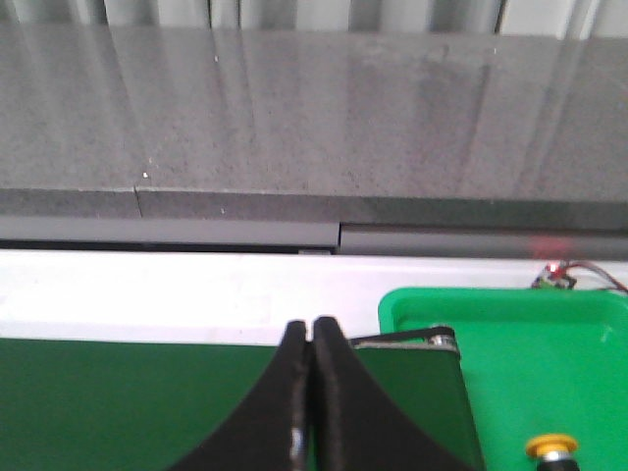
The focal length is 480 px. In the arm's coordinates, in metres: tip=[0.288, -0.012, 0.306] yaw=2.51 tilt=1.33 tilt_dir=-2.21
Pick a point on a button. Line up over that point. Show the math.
Button: at (549, 448)
Where the gripper would land: below the image
Error right in the image ≈ 0.170 m
Error up in the image ≈ 0.127 m
Image right, in the arm's axes = (cos(yaw), sin(yaw)) = (cos(2.51), sin(2.51)) = (-0.807, 0.590)
Image up, in the arm's axes = (-sin(yaw), cos(yaw)) = (-0.590, -0.807)
Move = error right × image right + error up × image up = 0.170 × (-0.807, 0.590) + 0.127 × (-0.590, -0.807) = (-0.212, -0.002) m
Goal = tip + move = (0.288, -0.012) + (-0.212, -0.002) = (0.076, -0.014) m
Length of the move = √((-0.212)² + (-0.002)²) = 0.212 m
Lined up before the move (within 0.02 m)? 0.212 ≥ 0.02, so no
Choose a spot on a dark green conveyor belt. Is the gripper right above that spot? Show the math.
Dark green conveyor belt: at (129, 402)
Where the gripper would land: below the image
Error right in the image ≈ -0.137 m
Error up in the image ≈ 0.136 m
Image right, in the arm's axes = (cos(yaw), sin(yaw)) = (cos(2.51), sin(2.51)) = (-0.807, 0.590)
Image up, in the arm's axes = (-sin(yaw), cos(yaw)) = (-0.590, -0.807)
Move = error right × image right + error up × image up = -0.137 × (-0.807, 0.590) + 0.136 × (-0.590, -0.807) = (0.030, -0.191) m
Goal = tip + move = (0.288, -0.012) + (0.030, -0.191) = (0.318, -0.203) m
Length of the move = √(0.030² + (-0.191)²) = 0.193 m
Lined up (within 0.02 m)? 0.193 ≥ 0.02, so no
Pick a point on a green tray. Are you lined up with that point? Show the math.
Green tray: at (520, 364)
Where the gripper would land: below the image
Error right in the image ≈ 0.189 m
Error up in the image ≈ 0.225 m
Image right, in the arm's axes = (cos(yaw), sin(yaw)) = (cos(2.51), sin(2.51)) = (-0.807, 0.590)
Image up, in the arm's axes = (-sin(yaw), cos(yaw)) = (-0.590, -0.807)
Move = error right × image right + error up × image up = 0.189 × (-0.807, 0.590) + 0.225 × (-0.590, -0.807) = (-0.285, -0.070) m
Goal = tip + move = (0.288, -0.012) + (-0.285, -0.070) = (0.003, -0.082) m
Length of the move = √((-0.285)² + (-0.070)²) = 0.293 m
Lined up (within 0.02 m)? 0.293 ≥ 0.02, so no
